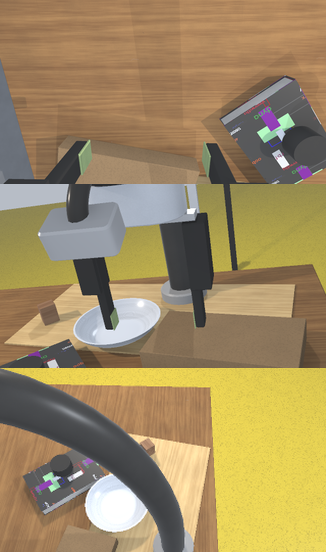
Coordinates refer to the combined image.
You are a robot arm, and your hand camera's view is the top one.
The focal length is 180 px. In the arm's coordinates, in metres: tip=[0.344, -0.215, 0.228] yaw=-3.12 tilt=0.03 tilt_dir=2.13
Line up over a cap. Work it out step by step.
Cap: at (305, 145)
Where the gripper would land: (154, 86)
Offset right in the image ≈ 0.212 m
Offset up in the image ≈ -0.068 m
Image right, in the arm's axes = (cos(yaw), sin(yaw)) = (cos(-3.12), sin(-3.12)) = (-1.000, -0.022)
Image up, in the arm's axes = (-sin(yaw), cos(yaw)) = (0.022, -1.000)
Move = offset right × image right + offset up × image up = 0.212 × (-1.000, -0.022) + (-0.068) × (0.022, -1.000) = (-0.213, 0.063) m
New position = tip + move = (0.344, -0.215) + (-0.213, 0.063) = (0.131, -0.152) m
Length of the move = √((-0.213)² + 0.063²) = 0.222 m
Already lined up (within 0.02 m)? 0.222 ≥ 0.02, so no
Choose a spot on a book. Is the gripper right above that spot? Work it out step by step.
Book: at (269, 128)
Where the gripper would land: (154, 86)
Offset right in the image ≈ 0.176 m
Offset up in the image ≈ -0.058 m
Image right, in the arm's axes = (cos(yaw), sin(yaw)) = (cos(-3.12), sin(-3.12)) = (-1.000, -0.022)
Image up, in the arm's axes = (-sin(yaw), cos(yaw)) = (0.022, -1.000)
Move = offset right × image right + offset up × image up = 0.176 × (-1.000, -0.022) + (-0.058) × (0.022, -1.000) = (-0.177, 0.054) m
New position = tip + move = (0.344, -0.215) + (-0.177, 0.054) = (0.167, -0.161) m
Length of the move = √((-0.177)² + 0.054²) = 0.185 m
Lined up (within 0.02 m)? 0.185 ≥ 0.02, so no
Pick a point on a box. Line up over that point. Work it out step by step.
Box: at (132, 165)
Where the gripper would land: (154, 86)
Offset right in the image ≈ -0.031 m
Offset up in the image ≈ -0.113 m
Image right, in the arm's axes = (cos(yaw), sin(yaw)) = (cos(-3.12), sin(-3.12)) = (-1.000, -0.022)
Image up, in the arm's axes = (-sin(yaw), cos(yaw)) = (0.022, -1.000)
Move = offset right × image right + offset up × image up = -0.031 × (-1.000, -0.022) + (-0.113) × (0.022, -1.000) = (0.029, 0.114) m
New position = tip + move = (0.344, -0.215) + (0.029, 0.114) = (0.373, -0.101) m
Length of the move = √(0.029² + 0.114²) = 0.118 m
Already lined up (within 0.02 m)? 0.118 ≥ 0.02, so no
